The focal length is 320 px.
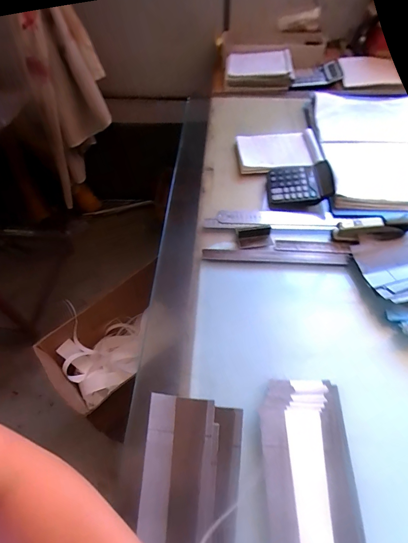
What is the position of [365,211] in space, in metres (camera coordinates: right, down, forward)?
(0.363, -0.135, 0.725)

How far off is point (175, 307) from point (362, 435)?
2.218 ft

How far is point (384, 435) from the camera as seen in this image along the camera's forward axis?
47.9 cm

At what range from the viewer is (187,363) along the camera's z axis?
532 millimetres

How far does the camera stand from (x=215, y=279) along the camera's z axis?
624 mm

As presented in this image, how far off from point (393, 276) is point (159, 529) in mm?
560

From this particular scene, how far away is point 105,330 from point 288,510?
2.562 feet

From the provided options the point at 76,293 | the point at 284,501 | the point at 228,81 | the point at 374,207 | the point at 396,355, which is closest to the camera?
the point at 284,501

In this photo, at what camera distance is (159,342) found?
106.9 centimetres

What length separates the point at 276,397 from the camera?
48.9 cm

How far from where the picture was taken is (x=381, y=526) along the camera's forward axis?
41.6 cm

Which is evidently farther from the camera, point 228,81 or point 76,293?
point 76,293

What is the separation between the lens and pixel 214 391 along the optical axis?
1.675 ft

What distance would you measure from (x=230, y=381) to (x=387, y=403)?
0.246 meters

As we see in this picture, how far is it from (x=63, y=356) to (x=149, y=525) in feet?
2.162

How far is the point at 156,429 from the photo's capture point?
469 millimetres

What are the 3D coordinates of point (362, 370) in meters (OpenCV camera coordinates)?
(0.264, 0.164, 0.538)

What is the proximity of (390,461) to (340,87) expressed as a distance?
1218 millimetres

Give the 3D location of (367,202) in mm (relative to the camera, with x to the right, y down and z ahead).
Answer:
(374, -158, 738)

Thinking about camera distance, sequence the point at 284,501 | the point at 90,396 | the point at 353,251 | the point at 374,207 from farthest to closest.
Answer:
the point at 90,396 > the point at 374,207 > the point at 353,251 > the point at 284,501

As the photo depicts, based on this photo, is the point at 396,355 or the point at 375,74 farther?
the point at 375,74

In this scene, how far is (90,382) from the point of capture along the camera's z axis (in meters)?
0.955

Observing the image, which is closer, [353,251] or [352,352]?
[352,352]
